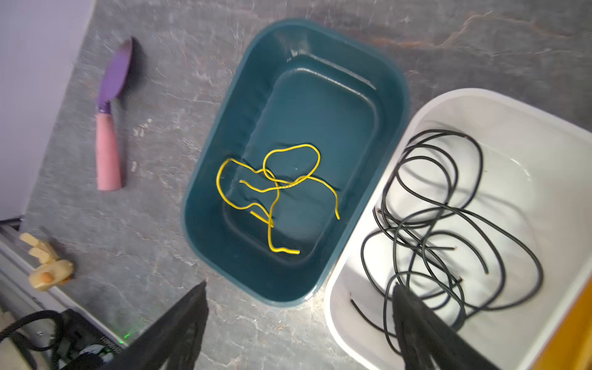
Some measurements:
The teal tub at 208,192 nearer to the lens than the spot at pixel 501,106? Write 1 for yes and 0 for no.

0

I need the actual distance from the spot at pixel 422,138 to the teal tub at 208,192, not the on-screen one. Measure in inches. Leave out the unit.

9.7

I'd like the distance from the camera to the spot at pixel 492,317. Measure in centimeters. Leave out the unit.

19.7

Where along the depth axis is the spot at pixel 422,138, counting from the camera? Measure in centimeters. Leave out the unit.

22.4

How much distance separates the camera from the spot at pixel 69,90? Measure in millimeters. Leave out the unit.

332

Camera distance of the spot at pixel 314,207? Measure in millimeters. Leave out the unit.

256

